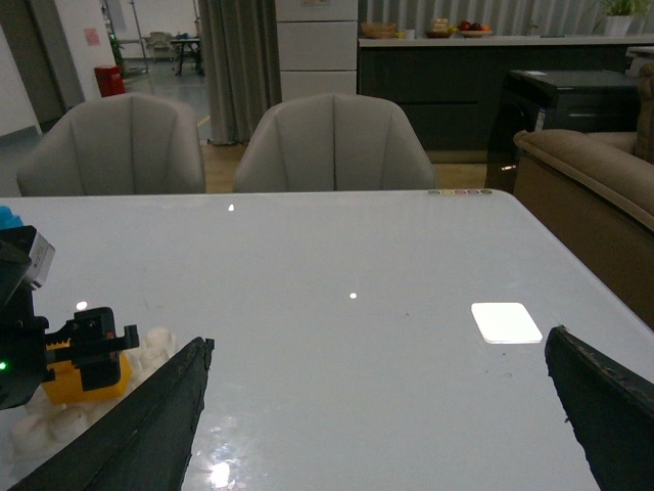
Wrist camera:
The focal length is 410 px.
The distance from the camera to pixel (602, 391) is 3.1 in.
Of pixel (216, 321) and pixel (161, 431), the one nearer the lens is pixel (161, 431).
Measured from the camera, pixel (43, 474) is 2.4 in away.
